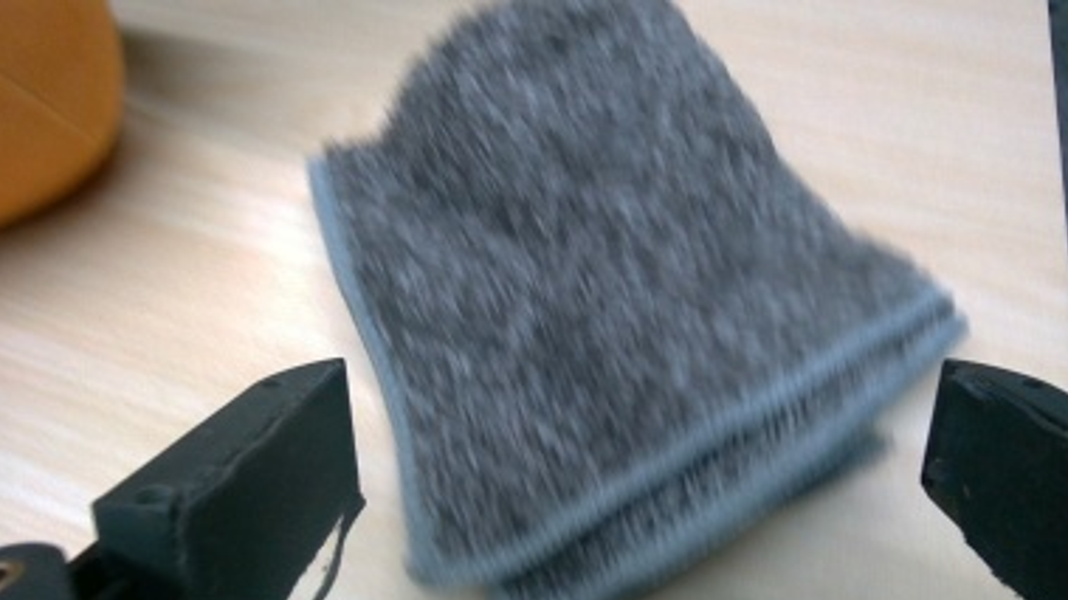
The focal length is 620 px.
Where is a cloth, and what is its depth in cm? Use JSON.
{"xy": [610, 297], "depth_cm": 13.1}
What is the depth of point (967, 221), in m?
0.179
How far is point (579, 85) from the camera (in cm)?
16.7
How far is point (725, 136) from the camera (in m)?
0.160
